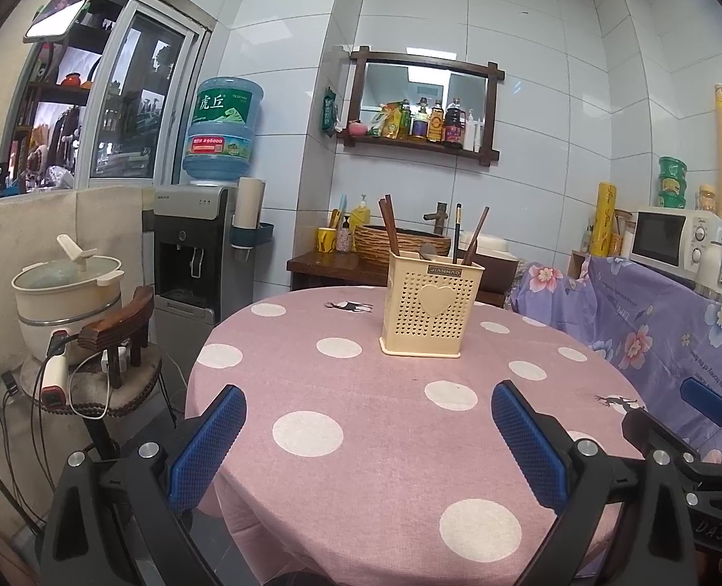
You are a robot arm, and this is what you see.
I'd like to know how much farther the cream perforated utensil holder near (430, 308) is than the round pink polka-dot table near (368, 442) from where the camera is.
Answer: 175 millimetres
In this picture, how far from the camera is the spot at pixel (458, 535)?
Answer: 172 millimetres
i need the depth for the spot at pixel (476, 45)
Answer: 1125 millimetres
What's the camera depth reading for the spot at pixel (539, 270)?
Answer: 986 millimetres
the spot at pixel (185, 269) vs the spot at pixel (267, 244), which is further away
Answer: the spot at pixel (267, 244)
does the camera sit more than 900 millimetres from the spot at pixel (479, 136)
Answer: yep
